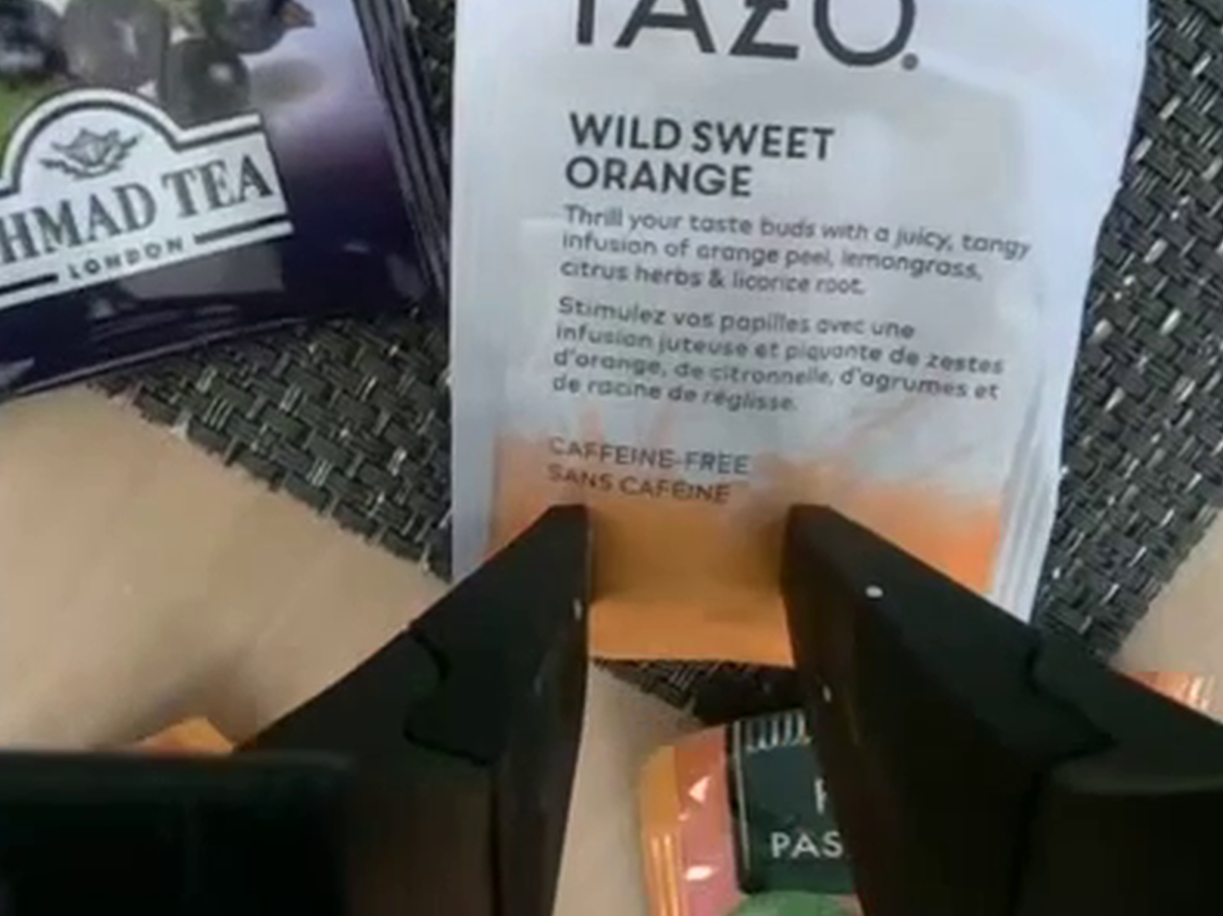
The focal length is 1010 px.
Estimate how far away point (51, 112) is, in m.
0.099
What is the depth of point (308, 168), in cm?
10.2
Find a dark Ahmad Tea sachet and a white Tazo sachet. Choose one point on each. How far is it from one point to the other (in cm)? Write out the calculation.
Dark Ahmad Tea sachet: at (63, 85), depth: about 9.9 cm
White Tazo sachet: at (787, 273), depth: about 10.7 cm
Difference in the image plane: about 7.5 cm
Depth difference = 10.7 - 9.9 = 0.8 cm
Distance = sqrt(difference in the image plane^2 + depth difference^2) = sqrt(7.5^2 + 0.8^2) = 7.5 cm
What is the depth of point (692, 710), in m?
0.120
